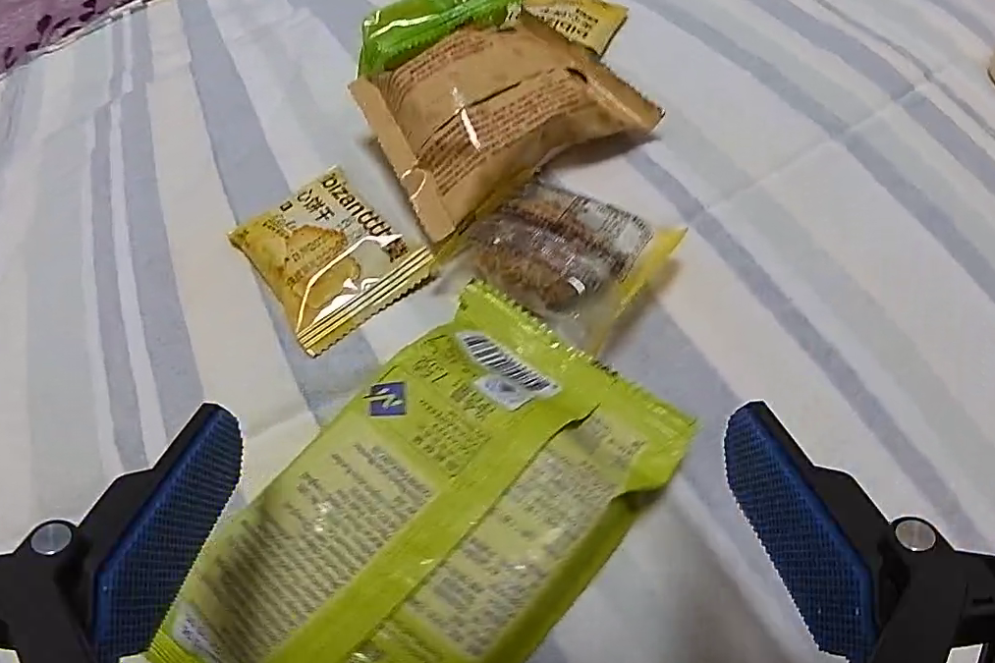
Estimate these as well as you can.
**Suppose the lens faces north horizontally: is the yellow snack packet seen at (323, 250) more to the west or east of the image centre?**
west

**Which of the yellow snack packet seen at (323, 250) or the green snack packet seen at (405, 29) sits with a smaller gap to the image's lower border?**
the yellow snack packet

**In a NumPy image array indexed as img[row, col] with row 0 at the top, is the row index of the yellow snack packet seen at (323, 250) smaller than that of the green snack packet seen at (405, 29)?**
no

